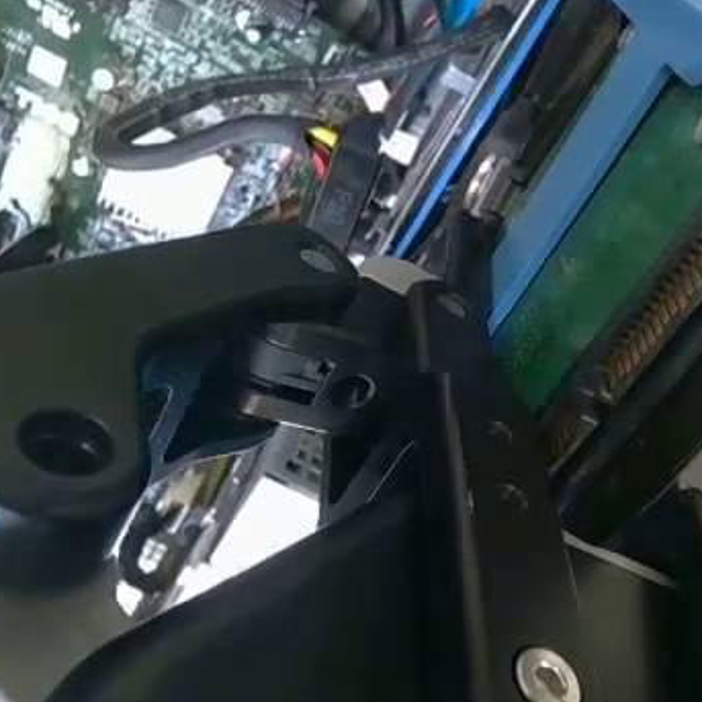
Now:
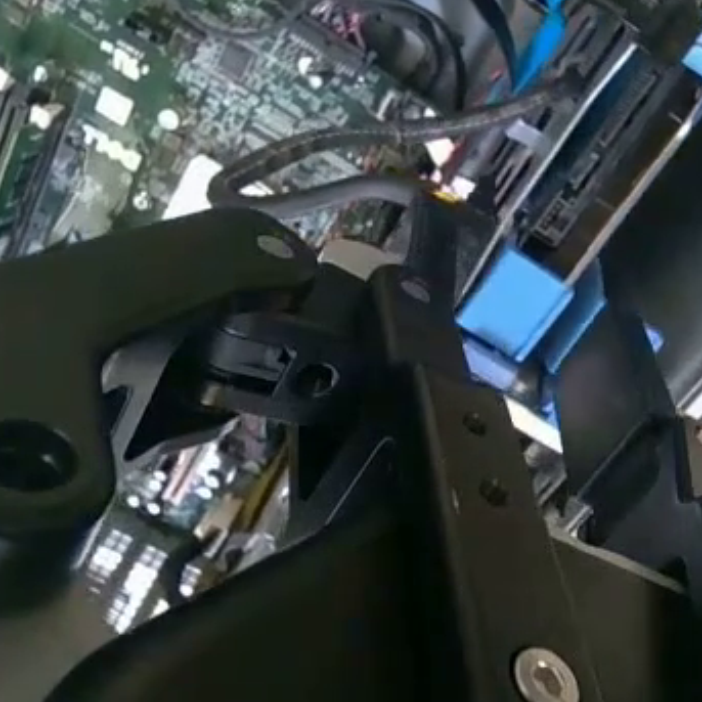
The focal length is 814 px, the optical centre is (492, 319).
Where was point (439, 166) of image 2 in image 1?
[377, 120]
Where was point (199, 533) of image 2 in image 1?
[160, 507]
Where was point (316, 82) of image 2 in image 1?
[255, 37]
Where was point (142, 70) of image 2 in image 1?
[73, 28]
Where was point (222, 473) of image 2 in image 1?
hidden
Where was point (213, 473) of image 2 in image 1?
hidden
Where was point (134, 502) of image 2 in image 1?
hidden
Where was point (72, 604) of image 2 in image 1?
on the gripper
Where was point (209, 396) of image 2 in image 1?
on the gripper
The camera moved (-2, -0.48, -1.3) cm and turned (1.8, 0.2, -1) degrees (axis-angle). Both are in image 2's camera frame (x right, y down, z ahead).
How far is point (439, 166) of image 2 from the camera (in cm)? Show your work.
Same point in image 1: (377, 120)
Lens distortion: small
With the camera's turn undone = (377, 120) rotated by (-1.8, -0.2, 1) degrees = (378, 145)
Disparity in x = 378 − 439 = -61 px
Pixels from centre = 378 − 492 = -114 px
Depth = (focal length × move right − pixels from centre × move ahead) / disparity = (814 × (-2) − (-114) × (-1.3)) / (-61) = (-1628 − 148.2) / (-61) = -1776.2 / (-61) = 29.1 cm
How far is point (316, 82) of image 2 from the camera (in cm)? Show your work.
Same point in image 1: (255, 37)
Lens distortion: small
With the camera's turn undone = (255, 37) rotated by (-1.8, -0.2, 1) degrees = (259, 61)
Disparity in x = 259 − 316 = -57 px
Pixels from centre = 259 − 492 = -233 px
Depth = (focal length × move right − pixels from centre × move ahead) / disparity = (814 × (-2) − (-233) × (-1.3)) / (-57) = (-1628 − 302.9) / (-57) = -1930.9 / (-57) = 33.9 cm
